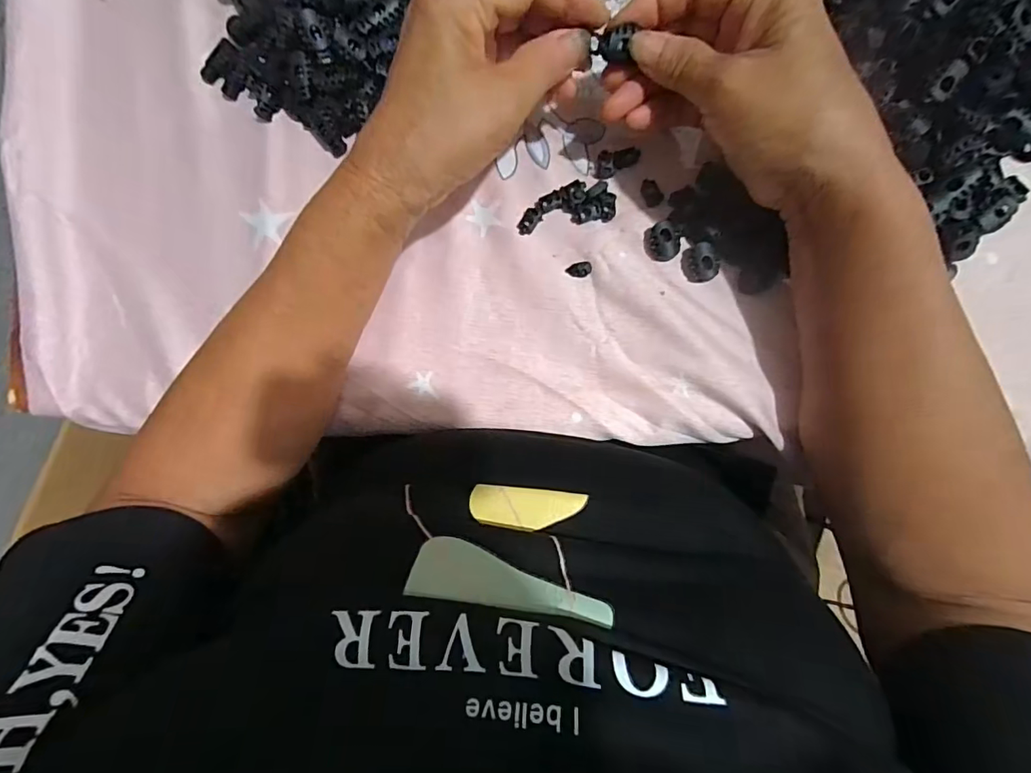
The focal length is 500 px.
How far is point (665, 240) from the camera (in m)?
0.29
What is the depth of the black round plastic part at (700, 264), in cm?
29.3
